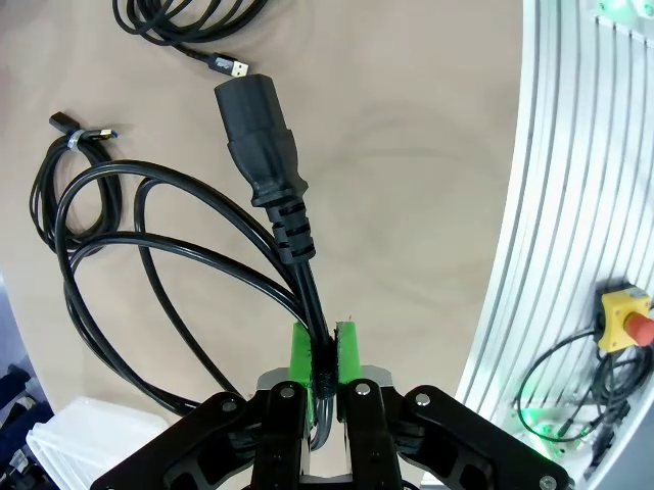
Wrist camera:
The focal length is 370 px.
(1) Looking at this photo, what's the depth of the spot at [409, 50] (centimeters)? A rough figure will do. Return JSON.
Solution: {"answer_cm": 24}
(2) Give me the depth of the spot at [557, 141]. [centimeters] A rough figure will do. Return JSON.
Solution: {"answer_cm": 38}
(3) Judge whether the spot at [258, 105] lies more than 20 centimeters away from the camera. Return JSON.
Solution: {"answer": false}
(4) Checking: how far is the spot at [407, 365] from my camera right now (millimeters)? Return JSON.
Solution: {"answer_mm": 338}
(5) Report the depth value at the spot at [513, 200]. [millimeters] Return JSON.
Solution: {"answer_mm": 412}
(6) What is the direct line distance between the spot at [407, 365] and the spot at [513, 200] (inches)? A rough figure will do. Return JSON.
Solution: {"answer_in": 10}
